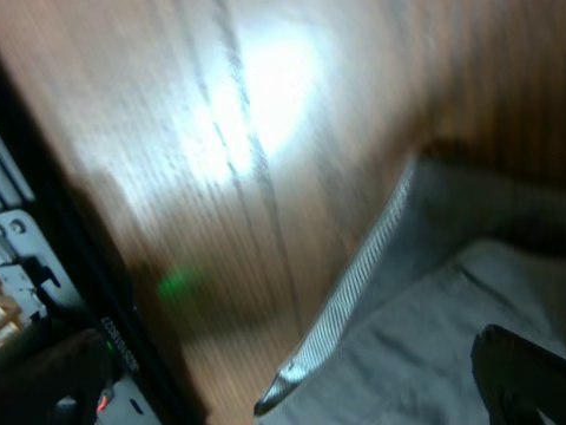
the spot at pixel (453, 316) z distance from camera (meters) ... 0.17
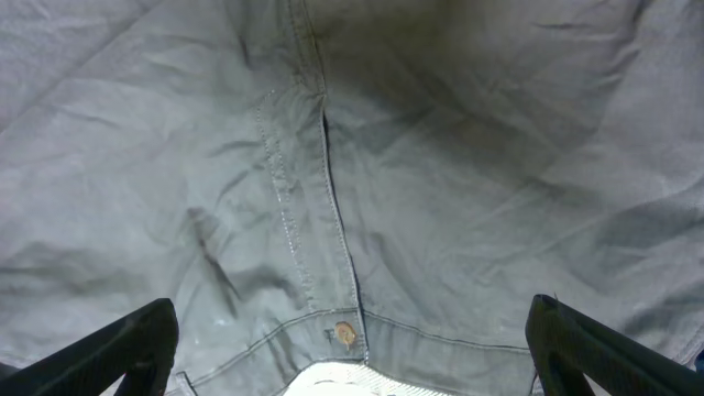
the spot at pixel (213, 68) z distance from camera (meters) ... 0.23
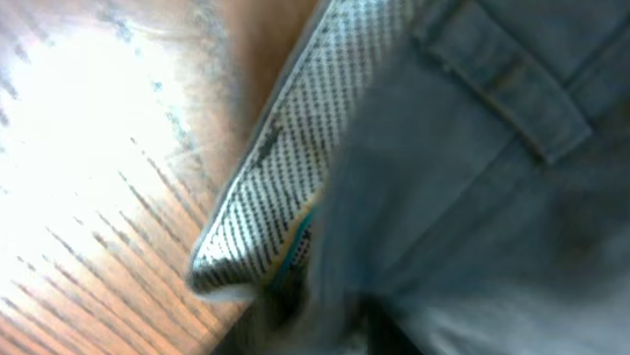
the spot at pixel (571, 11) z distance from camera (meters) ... 0.07
